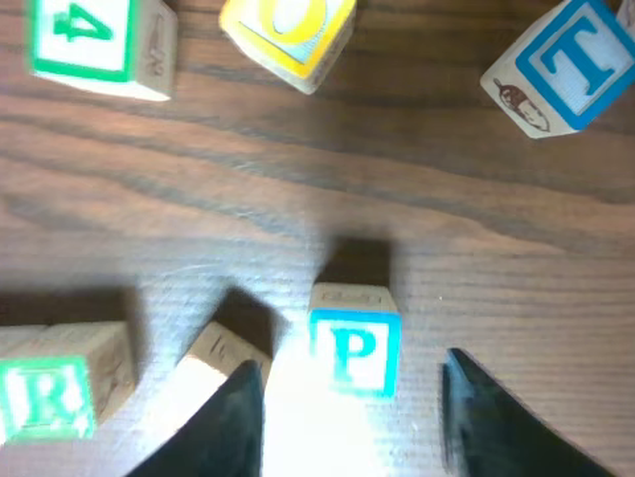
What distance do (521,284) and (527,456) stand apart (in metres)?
0.12

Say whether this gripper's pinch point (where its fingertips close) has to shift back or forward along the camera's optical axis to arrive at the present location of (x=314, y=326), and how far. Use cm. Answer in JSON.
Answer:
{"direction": "forward", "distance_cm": 4.0}

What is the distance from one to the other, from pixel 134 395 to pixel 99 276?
50 mm

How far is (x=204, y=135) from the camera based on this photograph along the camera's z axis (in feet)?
0.52

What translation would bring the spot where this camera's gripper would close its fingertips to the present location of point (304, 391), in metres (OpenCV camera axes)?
(-0.010, 0.027, 0.078)

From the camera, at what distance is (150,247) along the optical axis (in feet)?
0.54

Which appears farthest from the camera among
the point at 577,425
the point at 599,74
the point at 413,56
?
the point at 577,425

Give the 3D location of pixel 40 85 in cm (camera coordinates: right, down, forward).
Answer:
(-9.8, -5.4, 15.7)

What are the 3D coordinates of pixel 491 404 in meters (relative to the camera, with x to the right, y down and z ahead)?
(0.028, 0.027, 0.067)

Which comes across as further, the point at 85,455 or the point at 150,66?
the point at 85,455

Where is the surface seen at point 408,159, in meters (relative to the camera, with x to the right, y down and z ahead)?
(0.034, -0.029, 0.157)

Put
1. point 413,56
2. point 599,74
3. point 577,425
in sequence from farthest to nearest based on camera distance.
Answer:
point 577,425, point 413,56, point 599,74

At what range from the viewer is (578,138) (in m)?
0.15

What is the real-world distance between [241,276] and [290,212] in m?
0.03

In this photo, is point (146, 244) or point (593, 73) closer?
point (593, 73)

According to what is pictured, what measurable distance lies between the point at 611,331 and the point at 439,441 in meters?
0.08

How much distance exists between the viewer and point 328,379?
138 millimetres

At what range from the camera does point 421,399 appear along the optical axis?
172 millimetres

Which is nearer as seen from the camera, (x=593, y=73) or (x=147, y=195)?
(x=593, y=73)

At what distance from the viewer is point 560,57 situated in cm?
12.1

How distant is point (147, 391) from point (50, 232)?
0.07 m

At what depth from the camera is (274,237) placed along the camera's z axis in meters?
0.16

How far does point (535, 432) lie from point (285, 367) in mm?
123

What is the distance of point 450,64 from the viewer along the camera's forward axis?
5.93 inches

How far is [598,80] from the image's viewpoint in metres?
0.12

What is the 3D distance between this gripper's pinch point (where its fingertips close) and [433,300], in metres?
0.08

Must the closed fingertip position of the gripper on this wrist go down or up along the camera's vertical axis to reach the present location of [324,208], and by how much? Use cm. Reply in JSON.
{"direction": "up", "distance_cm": 4.5}
